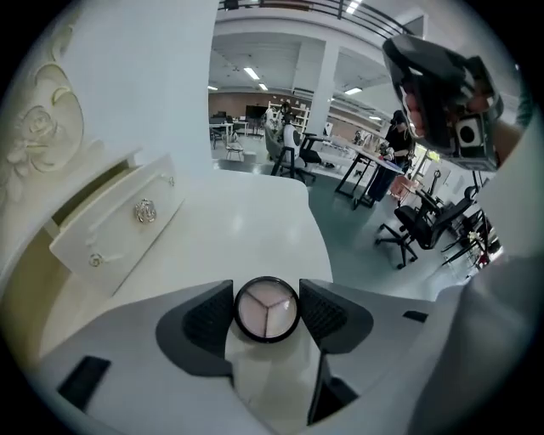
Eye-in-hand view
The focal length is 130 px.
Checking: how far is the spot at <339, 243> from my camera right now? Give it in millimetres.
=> Maybe 1139mm.
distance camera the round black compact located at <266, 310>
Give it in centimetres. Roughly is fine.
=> 8cm or so.
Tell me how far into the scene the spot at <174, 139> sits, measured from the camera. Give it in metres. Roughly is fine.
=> 0.35m from the camera.
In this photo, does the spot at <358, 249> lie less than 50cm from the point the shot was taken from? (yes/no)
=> No
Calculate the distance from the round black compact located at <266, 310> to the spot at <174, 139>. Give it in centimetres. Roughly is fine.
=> Best guess: 55cm.
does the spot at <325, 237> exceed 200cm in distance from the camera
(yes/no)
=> No
